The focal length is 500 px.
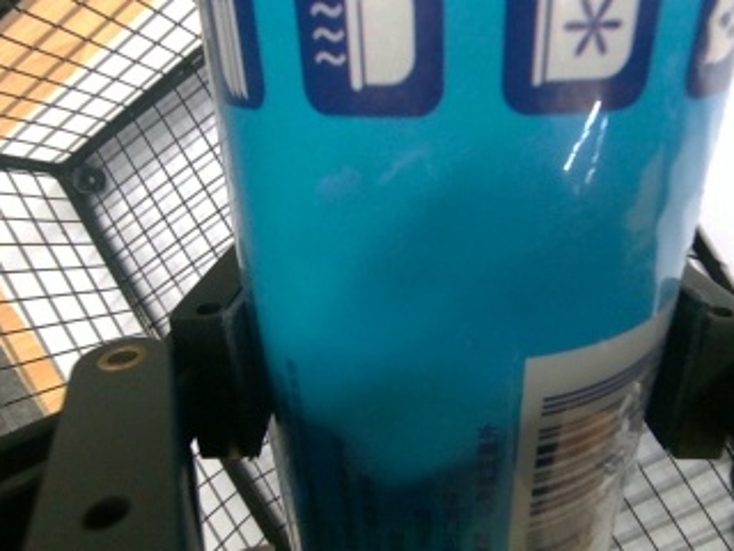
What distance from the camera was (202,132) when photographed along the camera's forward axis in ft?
0.810

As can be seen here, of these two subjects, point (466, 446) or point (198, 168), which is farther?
point (198, 168)

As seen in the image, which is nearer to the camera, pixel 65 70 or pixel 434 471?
pixel 434 471

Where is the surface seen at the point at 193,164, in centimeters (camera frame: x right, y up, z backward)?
(-8.4, 5.5, -25.2)

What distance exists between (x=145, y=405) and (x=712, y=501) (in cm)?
23.0

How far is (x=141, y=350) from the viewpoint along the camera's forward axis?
0.254ft

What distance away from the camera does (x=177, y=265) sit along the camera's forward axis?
26.3 centimetres

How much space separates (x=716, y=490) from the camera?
0.195 m

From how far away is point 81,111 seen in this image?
25.0cm

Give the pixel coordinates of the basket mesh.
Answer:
(51, 230)

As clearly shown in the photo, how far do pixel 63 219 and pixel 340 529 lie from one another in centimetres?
25.7

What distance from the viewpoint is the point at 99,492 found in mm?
54

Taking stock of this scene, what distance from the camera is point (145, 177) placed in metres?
0.259

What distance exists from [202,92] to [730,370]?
240 millimetres

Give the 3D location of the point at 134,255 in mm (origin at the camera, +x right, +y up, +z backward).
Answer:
(-119, 10, -268)

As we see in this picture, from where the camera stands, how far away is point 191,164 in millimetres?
252

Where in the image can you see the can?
[464, 173]

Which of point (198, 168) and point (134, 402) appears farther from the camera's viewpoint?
point (198, 168)

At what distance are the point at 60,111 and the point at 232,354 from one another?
23.7 cm
